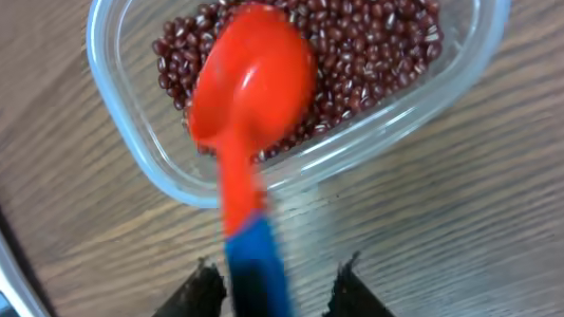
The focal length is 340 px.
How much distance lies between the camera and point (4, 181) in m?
0.264

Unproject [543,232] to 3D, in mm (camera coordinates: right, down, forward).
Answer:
(141, 40, 184)

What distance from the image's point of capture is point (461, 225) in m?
0.193

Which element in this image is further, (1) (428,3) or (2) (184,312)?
(1) (428,3)

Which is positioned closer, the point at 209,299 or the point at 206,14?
the point at 209,299

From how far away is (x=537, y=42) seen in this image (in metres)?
0.175

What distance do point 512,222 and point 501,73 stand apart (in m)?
0.081

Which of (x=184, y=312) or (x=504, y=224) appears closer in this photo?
(x=184, y=312)

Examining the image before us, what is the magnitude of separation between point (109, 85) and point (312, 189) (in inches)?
4.83

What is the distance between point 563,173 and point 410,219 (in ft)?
0.265

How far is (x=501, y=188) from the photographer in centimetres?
18.6

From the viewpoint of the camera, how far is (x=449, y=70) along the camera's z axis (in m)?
0.127

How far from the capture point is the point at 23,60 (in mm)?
248

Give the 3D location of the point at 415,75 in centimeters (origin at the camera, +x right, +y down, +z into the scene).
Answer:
(6.1, -3.8, 15.8)

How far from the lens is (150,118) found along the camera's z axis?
0.226 m

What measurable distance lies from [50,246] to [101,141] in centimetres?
9.8

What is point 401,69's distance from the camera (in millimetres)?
160
